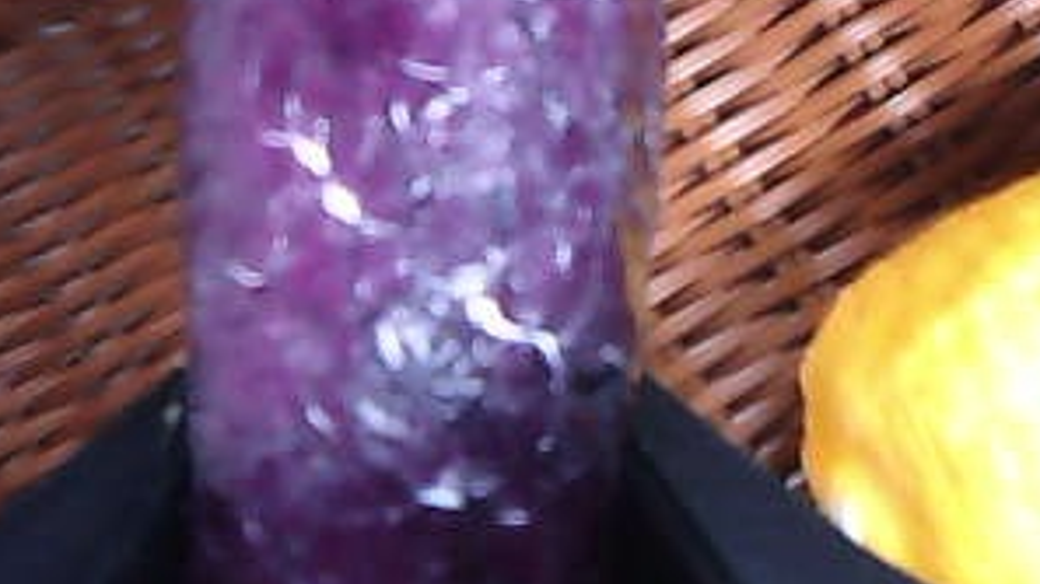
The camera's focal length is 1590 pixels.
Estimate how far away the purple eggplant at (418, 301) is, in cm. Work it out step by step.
Real span: about 2.8 cm
Opposite edges: (191, 297), (635, 305)
Apparent span = sqrt((635 - 191)^2 + (305 - 297)^2) = 444 px
Depth = focal length * real span / apparent span = 1590 * 2.8 / 444 = 10.0 cm
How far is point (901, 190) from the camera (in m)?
0.22
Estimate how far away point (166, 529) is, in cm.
10.1
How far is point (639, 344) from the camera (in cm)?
10.4
